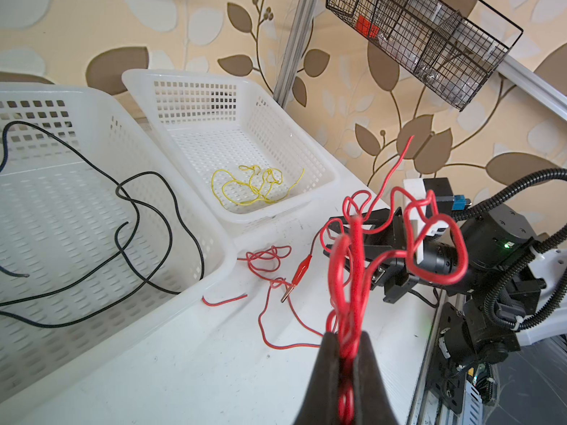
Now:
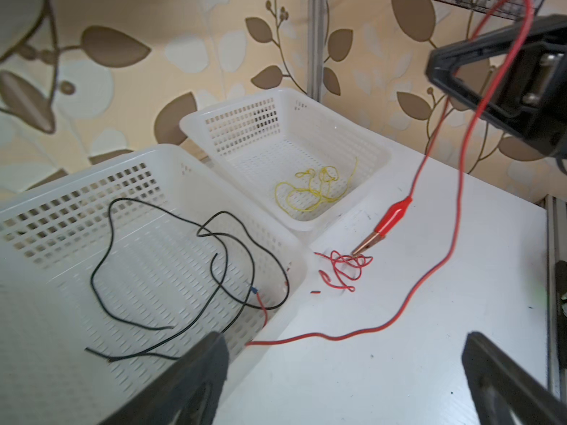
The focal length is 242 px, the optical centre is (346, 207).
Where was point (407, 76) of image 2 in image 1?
[366, 114]
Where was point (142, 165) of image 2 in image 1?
[60, 103]
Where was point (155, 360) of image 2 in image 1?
[11, 322]
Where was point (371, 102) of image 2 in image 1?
[331, 124]
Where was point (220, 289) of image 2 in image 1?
[120, 256]
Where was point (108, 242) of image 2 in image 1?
out of view
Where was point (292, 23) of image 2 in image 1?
[274, 25]
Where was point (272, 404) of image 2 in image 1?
[147, 390]
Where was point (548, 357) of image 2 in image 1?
[418, 379]
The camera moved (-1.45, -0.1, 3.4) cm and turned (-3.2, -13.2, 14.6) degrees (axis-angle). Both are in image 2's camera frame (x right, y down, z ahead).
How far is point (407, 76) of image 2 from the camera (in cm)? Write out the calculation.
Same point in image 1: (366, 114)
Lens distortion: small, but non-square pixels can throw off triangulation
Depth by eye ≈ 64.5 cm
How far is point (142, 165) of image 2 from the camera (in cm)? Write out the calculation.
Same point in image 1: (60, 103)
Lens distortion: small
With the camera's turn undone = (60, 103) rotated by (3.2, 13.2, -14.6) degrees = (149, 166)
Parallax in x = 149 − 142 = 7 px, too small to triangulate
Depth by eye ≈ 37.6 cm
